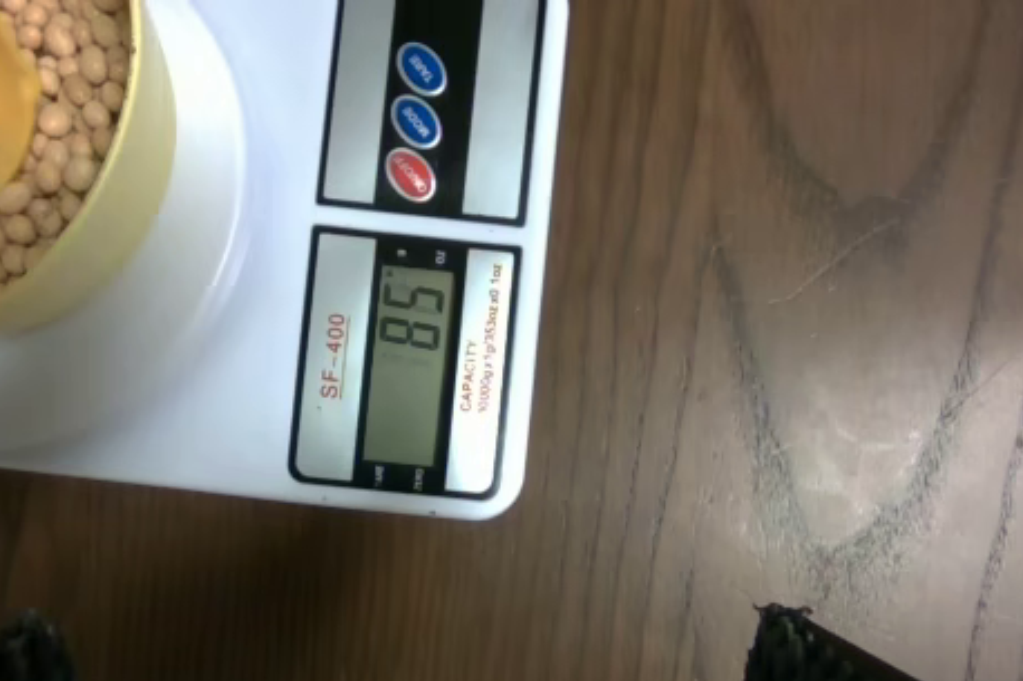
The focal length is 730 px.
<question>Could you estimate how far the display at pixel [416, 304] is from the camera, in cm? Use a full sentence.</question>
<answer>Looking through the camera, the display at pixel [416, 304] is about 19.6 cm away.</answer>
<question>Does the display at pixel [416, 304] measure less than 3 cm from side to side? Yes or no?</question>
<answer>Yes</answer>
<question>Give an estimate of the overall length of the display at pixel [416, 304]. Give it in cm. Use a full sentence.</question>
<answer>Lengthwise, the display at pixel [416, 304] comes in at around 5.2 cm.</answer>
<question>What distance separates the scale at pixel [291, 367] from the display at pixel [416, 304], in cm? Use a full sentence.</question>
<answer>The distance from the scale at pixel [291, 367] to the display at pixel [416, 304] is 3.8 cm.</answer>
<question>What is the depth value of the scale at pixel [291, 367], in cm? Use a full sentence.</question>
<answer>From the lens, the scale at pixel [291, 367] is about 19.5 cm away.</answer>
